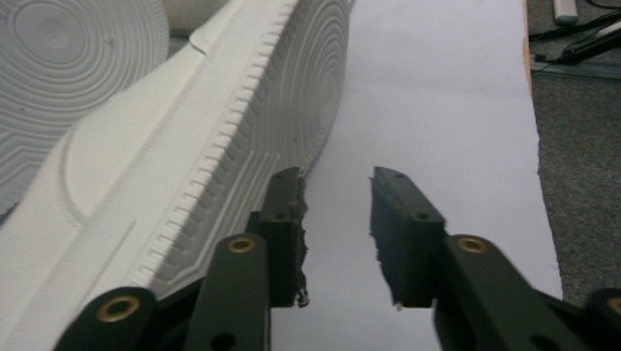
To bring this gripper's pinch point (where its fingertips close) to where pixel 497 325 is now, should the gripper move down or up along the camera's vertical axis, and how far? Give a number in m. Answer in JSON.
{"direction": "down", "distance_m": 0.017}

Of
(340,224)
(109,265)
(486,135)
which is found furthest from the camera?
(486,135)

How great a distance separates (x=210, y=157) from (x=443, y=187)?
145 millimetres

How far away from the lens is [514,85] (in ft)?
0.764

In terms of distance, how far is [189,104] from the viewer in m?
0.121

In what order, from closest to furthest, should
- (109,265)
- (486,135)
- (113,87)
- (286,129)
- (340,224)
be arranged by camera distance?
(109,265) < (286,129) < (340,224) < (486,135) < (113,87)

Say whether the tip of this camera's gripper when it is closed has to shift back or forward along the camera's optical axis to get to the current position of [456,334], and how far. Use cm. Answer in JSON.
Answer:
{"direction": "back", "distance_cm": 4.6}

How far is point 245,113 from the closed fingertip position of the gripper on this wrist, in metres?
0.044

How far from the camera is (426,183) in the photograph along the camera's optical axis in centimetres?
19.8

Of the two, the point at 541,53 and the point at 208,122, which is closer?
the point at 208,122

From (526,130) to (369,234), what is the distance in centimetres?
12.9

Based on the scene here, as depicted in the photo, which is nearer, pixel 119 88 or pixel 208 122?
pixel 208 122

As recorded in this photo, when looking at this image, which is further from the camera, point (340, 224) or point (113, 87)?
point (113, 87)

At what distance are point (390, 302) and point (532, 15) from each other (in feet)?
5.135

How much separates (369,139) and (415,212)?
150 mm

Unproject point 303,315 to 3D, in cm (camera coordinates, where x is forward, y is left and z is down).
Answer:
(16.5, 0.3, 7.3)

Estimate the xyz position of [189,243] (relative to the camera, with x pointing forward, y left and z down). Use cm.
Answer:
(10.3, 3.9, 2.2)

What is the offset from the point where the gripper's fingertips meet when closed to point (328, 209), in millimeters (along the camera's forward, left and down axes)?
(84, -3, 15)

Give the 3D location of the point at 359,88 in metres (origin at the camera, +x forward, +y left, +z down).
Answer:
(0.251, -0.039, -0.068)

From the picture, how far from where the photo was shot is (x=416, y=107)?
0.233 m

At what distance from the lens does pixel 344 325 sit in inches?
6.32

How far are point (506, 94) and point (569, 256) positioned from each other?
772 mm

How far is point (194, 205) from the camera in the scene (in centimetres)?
10.2

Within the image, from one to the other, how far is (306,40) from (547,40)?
1.422 m

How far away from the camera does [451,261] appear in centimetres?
6.8

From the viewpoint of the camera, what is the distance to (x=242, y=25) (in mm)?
133

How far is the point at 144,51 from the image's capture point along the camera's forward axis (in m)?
0.251
